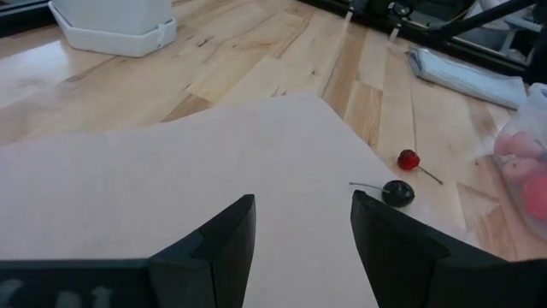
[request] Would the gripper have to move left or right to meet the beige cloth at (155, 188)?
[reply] left
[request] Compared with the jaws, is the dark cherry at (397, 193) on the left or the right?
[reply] right
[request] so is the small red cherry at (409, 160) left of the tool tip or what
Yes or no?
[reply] No
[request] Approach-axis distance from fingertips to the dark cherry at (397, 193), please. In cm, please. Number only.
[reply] 11.4
